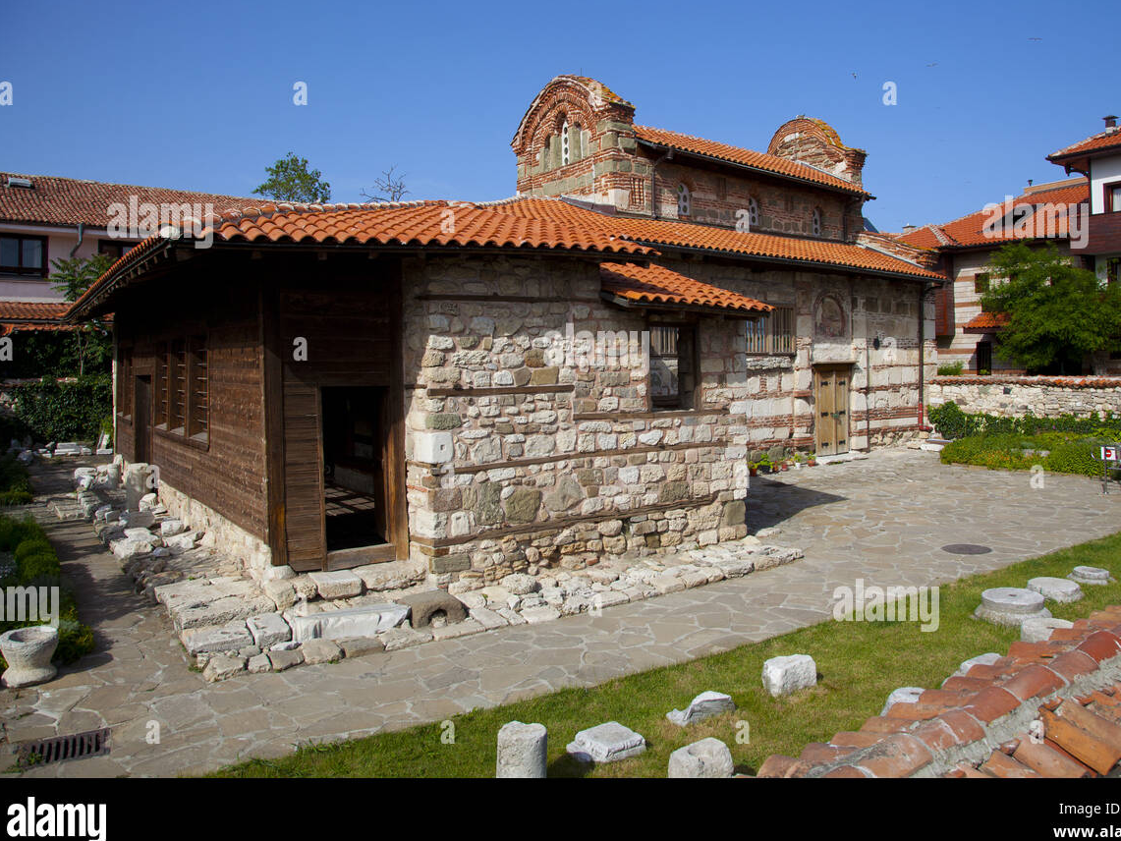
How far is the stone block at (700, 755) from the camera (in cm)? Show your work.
Edge pixels: (669, 758), (732, 757)
True span ≈ 36.6 cm
Span in pixels = √((732 - 669)² + (758 - 757)²) = 63 px
Focal length ≈ 750 px
Distance from the camera = focal length · true span / span in pixels = 750 · 36.6 / 63 = 435.7 cm
